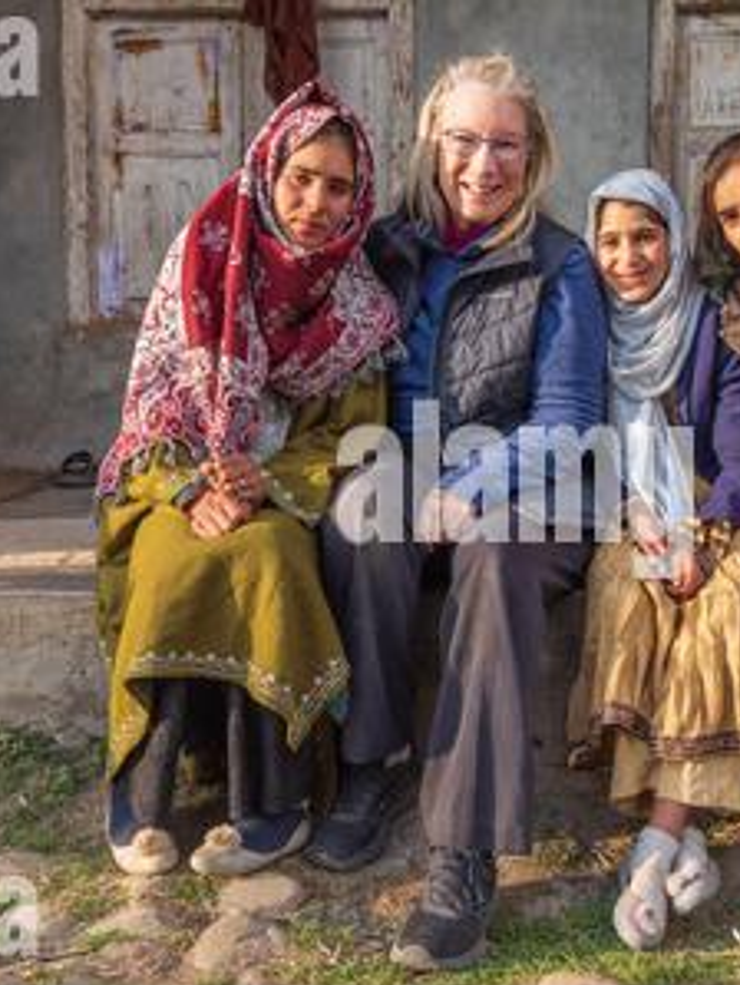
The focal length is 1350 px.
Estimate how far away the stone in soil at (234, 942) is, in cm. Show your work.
Edge pixels: (185, 969), (279, 926)
Actual size ≈ 17.6 cm
Size in pixels = sqrt((279 - 185)^2 + (969 - 926)^2) = 103 px
Depth = focal length * actual size / size in pixels = 1350 * 17.6 / 103 = 230.7 cm
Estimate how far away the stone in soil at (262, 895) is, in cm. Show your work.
Edge pixels: (219, 890), (306, 898)
Actual size ≈ 15.9 cm
Size in pixels = sqrt((306 - 219)^2 + (898 - 890)^2) = 87 px
Depth = focal length * actual size / size in pixels = 1350 * 15.9 / 87 = 246.7 cm
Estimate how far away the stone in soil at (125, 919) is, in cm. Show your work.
Edge pixels: (88, 927), (171, 928)
Actual size ≈ 14.6 cm
Size in pixels = sqrt((171 - 88)^2 + (928 - 927)^2) = 83 px
Depth = focal length * actual size / size in pixels = 1350 * 14.6 / 83 = 237.5 cm
